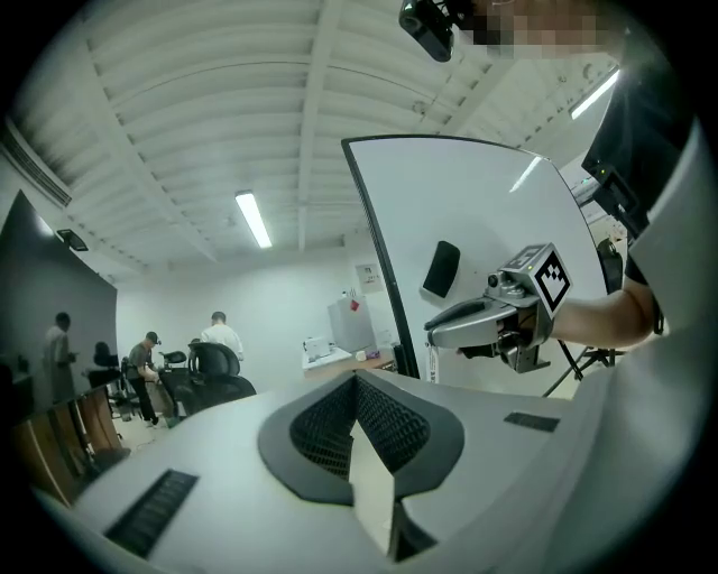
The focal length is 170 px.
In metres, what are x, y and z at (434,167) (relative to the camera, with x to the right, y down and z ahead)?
(0.226, -0.332, 0.406)

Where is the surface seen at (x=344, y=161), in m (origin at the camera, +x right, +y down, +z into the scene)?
(-0.130, -1.472, 1.800)

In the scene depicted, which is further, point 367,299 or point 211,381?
point 367,299

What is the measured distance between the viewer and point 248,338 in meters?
2.649

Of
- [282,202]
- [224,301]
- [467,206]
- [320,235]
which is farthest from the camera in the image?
[320,235]

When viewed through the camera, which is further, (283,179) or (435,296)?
(283,179)

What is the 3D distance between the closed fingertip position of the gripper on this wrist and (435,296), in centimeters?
27.1

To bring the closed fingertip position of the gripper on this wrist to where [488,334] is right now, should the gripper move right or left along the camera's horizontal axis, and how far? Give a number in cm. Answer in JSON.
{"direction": "right", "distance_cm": 13.9}

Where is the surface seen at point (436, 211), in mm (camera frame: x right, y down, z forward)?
(198, -175, 372)

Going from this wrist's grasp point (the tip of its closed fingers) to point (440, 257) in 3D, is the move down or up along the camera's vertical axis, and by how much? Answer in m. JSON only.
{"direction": "up", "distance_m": 0.105}

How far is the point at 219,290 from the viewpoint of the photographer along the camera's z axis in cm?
267.7

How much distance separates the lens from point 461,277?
33.9 cm

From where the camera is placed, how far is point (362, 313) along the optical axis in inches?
114.01

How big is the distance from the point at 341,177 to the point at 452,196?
2092mm

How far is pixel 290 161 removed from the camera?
159.9 cm

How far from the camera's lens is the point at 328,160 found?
173.2 cm

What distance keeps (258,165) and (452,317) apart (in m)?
2.222

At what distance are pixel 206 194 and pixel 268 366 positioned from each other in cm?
281.0

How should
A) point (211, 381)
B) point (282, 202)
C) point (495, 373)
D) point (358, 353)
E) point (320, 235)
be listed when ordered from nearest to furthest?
point (495, 373) → point (211, 381) → point (358, 353) → point (282, 202) → point (320, 235)

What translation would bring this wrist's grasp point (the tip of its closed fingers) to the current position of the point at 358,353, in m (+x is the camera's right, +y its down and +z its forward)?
(0.022, 0.739, 1.700)

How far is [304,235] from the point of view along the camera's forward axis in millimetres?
2983

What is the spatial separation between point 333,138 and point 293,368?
3.435m

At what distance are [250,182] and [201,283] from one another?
7.431 feet

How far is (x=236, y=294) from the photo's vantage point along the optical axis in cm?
277.4

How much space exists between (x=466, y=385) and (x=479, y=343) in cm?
22.2

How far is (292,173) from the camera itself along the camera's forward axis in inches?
69.49

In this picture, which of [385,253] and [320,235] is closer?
[385,253]
